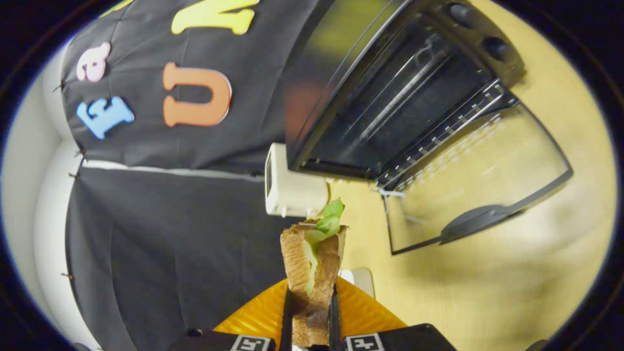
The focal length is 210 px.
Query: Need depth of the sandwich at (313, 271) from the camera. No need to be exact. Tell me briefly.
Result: The depth is 11 cm.
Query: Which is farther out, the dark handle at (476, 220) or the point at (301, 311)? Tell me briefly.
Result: The dark handle at (476, 220) is deeper.
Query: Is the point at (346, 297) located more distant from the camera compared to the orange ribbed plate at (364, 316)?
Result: Yes
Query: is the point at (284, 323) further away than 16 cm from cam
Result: No
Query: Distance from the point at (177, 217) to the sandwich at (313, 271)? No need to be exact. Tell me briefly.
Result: Roughly 92 cm in a straight line.
